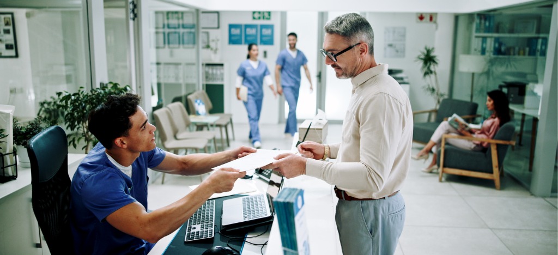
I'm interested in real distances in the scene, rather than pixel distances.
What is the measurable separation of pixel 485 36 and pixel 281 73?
3081 mm

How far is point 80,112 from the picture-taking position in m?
3.19

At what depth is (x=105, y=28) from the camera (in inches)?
159

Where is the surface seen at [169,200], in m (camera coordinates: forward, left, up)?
(4.20, 1.09, -0.72)

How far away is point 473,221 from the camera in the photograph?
390cm

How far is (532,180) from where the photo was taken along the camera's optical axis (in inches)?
180

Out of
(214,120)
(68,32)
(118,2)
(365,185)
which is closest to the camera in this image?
(365,185)

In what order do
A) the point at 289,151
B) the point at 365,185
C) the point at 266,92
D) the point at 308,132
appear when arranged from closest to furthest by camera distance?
1. the point at 365,185
2. the point at 289,151
3. the point at 308,132
4. the point at 266,92

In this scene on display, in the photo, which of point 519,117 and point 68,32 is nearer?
point 68,32

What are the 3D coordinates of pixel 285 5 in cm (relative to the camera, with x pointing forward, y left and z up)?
(681, -10, 196)

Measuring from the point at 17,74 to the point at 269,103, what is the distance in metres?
5.40

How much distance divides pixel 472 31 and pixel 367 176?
5.79 meters

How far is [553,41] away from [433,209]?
2.05 m

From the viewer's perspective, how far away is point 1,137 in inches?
97.0

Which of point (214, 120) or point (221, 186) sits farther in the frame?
point (214, 120)

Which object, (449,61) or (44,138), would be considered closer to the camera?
(44,138)

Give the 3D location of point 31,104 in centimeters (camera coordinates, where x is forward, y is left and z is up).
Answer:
(310, 181, 17)

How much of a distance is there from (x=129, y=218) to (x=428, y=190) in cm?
384

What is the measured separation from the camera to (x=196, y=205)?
163 centimetres

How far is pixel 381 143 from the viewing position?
1.53m

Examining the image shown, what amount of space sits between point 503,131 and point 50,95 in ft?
14.5

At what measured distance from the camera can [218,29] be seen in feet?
25.7

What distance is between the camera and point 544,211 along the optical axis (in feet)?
13.5
